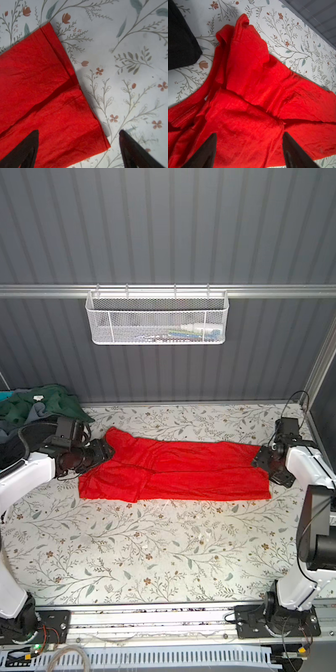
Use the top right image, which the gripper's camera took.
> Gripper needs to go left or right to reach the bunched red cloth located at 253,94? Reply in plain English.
Hmm, right.
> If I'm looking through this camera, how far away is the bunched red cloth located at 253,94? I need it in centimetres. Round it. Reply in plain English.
Its depth is about 21 cm.
